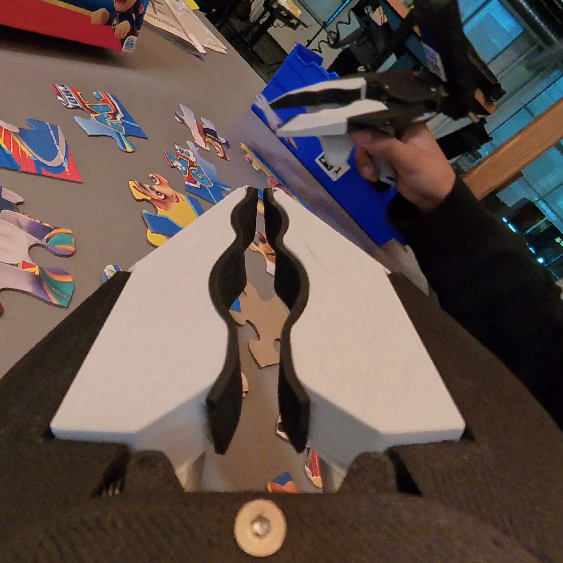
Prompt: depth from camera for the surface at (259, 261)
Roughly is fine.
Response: about 32 cm

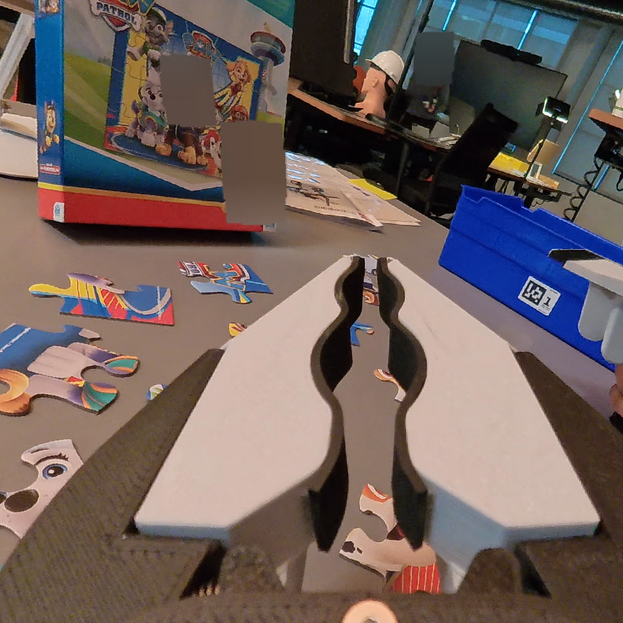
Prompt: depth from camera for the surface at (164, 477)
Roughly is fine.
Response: about 7 cm

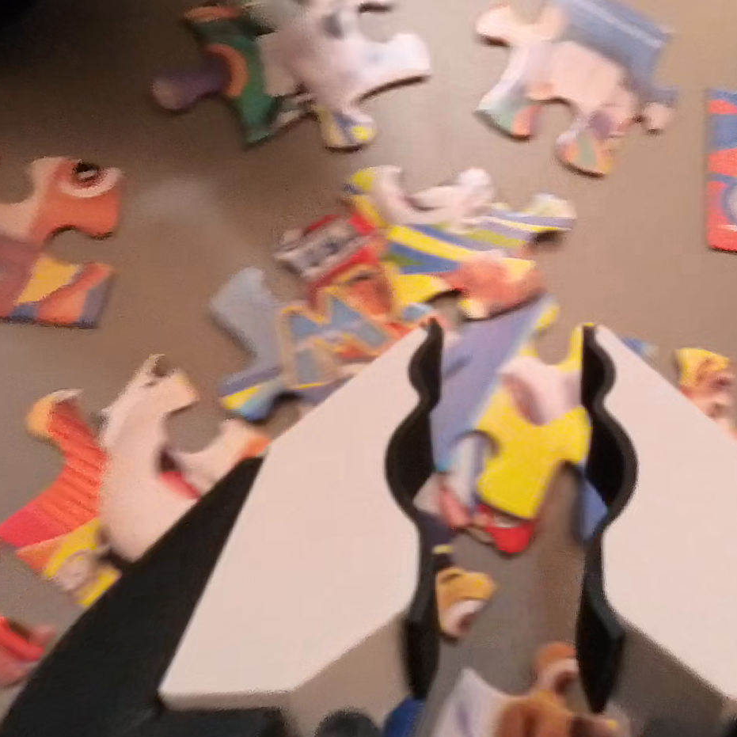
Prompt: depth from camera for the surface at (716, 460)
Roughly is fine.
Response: about 8 cm

